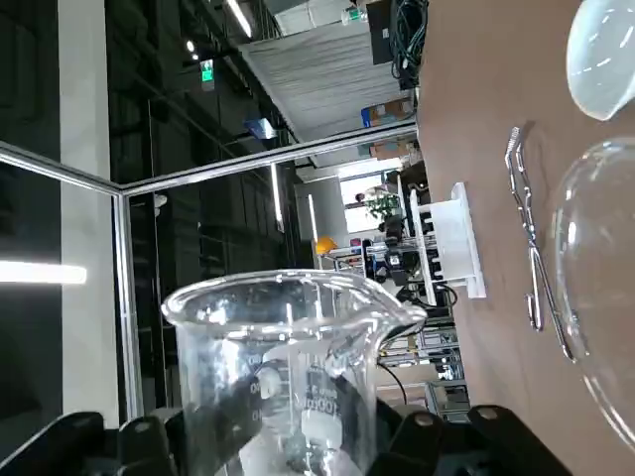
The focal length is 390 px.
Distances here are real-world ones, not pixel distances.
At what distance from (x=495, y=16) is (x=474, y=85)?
0.13 m

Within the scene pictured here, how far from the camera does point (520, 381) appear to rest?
22.03 inches

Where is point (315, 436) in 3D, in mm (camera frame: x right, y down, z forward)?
(-1, 58, 113)

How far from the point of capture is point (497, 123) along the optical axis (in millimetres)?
471

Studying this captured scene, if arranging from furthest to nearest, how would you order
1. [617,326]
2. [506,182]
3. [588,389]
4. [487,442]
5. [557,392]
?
[506,182] > [557,392] > [588,389] > [617,326] > [487,442]

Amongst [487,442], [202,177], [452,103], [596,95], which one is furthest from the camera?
[202,177]

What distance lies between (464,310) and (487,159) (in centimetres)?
53.1

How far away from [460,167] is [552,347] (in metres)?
0.40

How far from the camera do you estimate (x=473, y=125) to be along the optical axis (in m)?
0.58

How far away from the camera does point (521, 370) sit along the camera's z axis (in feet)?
1.79

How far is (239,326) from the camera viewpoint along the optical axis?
0.355ft

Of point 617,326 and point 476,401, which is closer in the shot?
point 617,326

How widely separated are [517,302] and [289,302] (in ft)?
1.51

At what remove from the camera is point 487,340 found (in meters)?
0.74

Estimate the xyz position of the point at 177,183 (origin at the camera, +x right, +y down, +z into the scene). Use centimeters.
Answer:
(-53.5, -21.1, 144.9)

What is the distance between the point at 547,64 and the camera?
31.9 cm

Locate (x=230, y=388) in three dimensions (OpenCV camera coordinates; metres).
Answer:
(-0.026, 0.043, 0.111)

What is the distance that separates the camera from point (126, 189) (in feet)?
4.70

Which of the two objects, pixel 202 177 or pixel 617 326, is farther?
pixel 202 177

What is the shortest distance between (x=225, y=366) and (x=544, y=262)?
15.13 inches

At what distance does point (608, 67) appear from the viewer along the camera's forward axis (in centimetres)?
20.9

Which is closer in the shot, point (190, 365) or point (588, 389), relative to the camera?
point (190, 365)

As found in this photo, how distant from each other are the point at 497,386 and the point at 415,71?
79.4 cm
